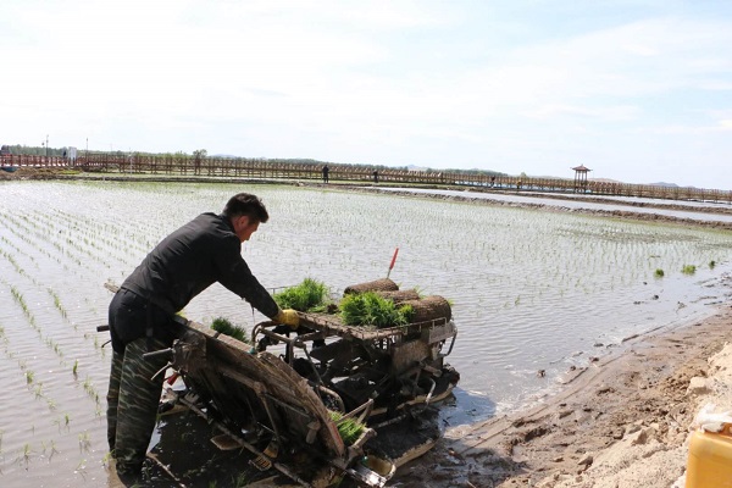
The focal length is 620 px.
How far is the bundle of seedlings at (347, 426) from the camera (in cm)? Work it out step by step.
Edges: (332, 411), (350, 445)
Actual size ~ 26.6 cm
Size in the image = sqrt((350 - 332)**2 + (445 - 411)**2) = 38 px
Depth = focal length * actual size / size in the image = 620 * 26.6 / 38 = 434.0 cm
